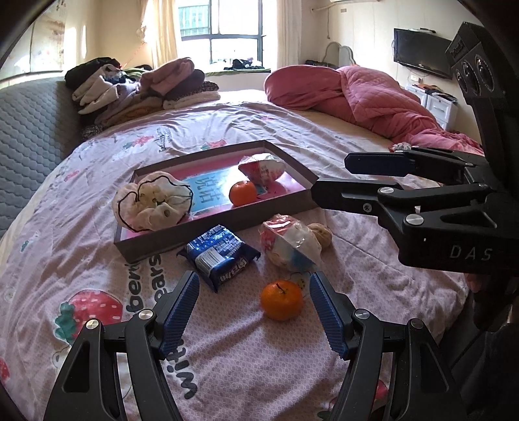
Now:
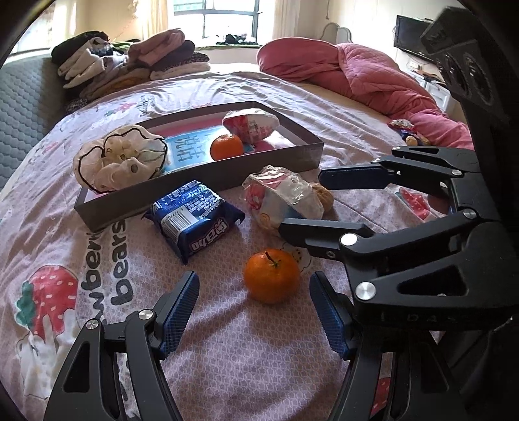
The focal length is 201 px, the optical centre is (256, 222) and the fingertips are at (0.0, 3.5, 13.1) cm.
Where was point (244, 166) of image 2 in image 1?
[258, 210]
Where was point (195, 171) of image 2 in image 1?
[219, 216]
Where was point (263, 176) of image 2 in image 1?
[274, 224]
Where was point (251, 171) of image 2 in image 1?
[264, 216]
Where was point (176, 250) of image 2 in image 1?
[208, 282]
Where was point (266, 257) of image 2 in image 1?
[276, 287]
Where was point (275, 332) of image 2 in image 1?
[284, 341]
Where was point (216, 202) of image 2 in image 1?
[238, 244]
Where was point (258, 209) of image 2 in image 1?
[270, 249]
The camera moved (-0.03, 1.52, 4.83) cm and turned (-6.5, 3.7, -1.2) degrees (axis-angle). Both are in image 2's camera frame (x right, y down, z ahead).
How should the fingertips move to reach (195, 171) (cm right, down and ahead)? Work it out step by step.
In image 1: (219, 216)
Lens distortion: too large to triangulate
Estimated depth ≈ 18.4 cm
Right of the camera ≈ -5.9 cm
Down from the camera ≈ -4.9 cm
From the fingertips = (right, down, depth) − fingertips = (-5.9, -4.9, 18.4) − (0.0, 3.5, 13.1) = (-5.9, -8.4, 5.3) cm
If I closed now, would that point be between the fingertips? no
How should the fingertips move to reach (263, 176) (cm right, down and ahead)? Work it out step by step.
In image 1: (274, 224)
Lens distortion: too large to triangulate
Estimated depth ≈ 14.9 cm
Right of the camera = (x − centre x) × depth / focal length = (263 − 256) × 14.9 / 201 = 0.5 cm
Down from the camera = (y − centre y) × depth / focal length = (176 − 222) × 14.9 / 201 = -3.4 cm
From the fingertips = (right, down, depth) − fingertips = (0.5, -3.4, 14.9) − (0.0, 3.5, 13.1) = (0.5, -6.9, 1.8) cm
If I closed now, would that point be between the fingertips? no
